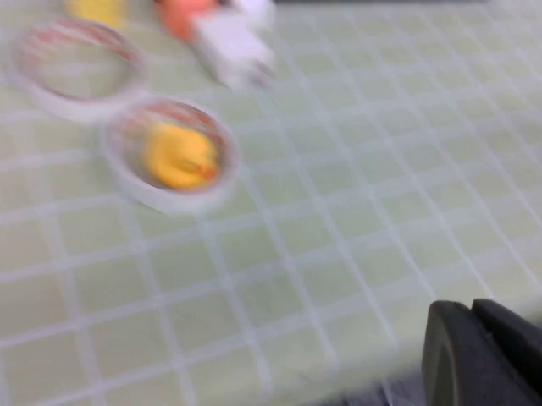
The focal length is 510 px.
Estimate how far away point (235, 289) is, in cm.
33.9
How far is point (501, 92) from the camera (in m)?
0.533
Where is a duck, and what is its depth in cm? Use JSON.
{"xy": [178, 157], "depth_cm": 34.9}
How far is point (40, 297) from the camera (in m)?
0.305
